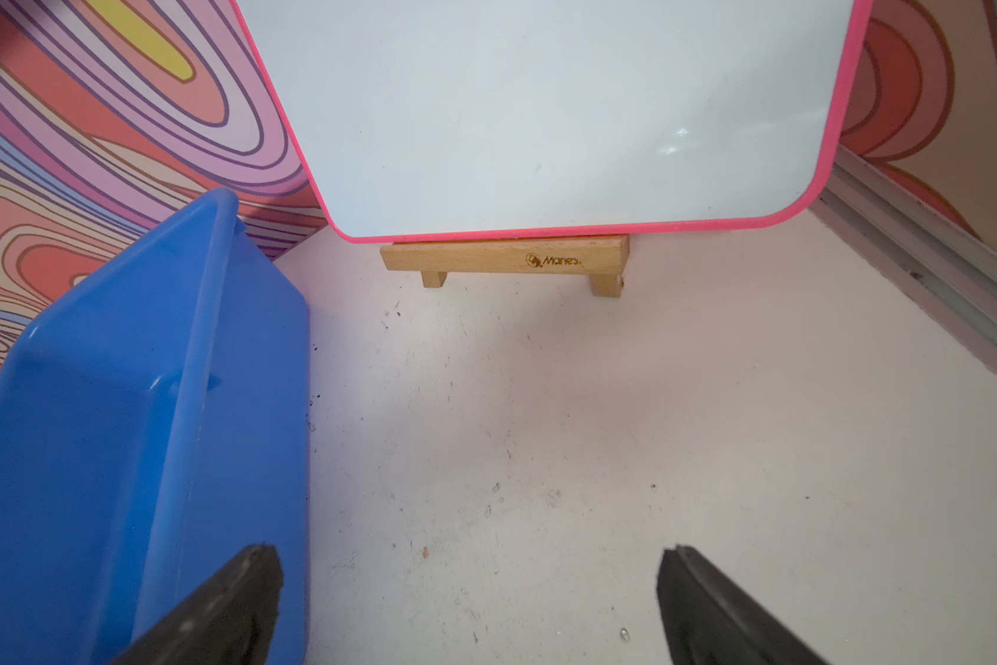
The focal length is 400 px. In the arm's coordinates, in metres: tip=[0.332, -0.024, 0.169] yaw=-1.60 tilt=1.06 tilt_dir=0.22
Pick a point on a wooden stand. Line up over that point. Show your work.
Wooden stand: pixel (563, 255)
Going straight down, the gripper lands at: (591, 588)
Error right in the image ≈ 0.016 m, ignoring height (the point only appears left of the landing spot because of the viewpoint)
Error up in the image ≈ 0.173 m
Image right, in the arm's axes = (cos(yaw), sin(yaw)) = (cos(-1.60), sin(-1.60)) = (-0.029, -1.000)
Image up, in the arm's axes = (-sin(yaw), cos(yaw)) = (1.000, -0.029)
Move = error right * image right + error up * image up = 0.016 * (-0.029, -1.000) + 0.173 * (1.000, -0.029) = (0.173, -0.021) m
Target = tip + move = (0.332, -0.024) + (0.173, -0.021) = (0.505, -0.045) m
Distance to move = sqrt(0.173^2 + (-0.021)^2) = 0.174 m
Lined up to begin with (within 0.02 m)? 0.174 >= 0.02, so no
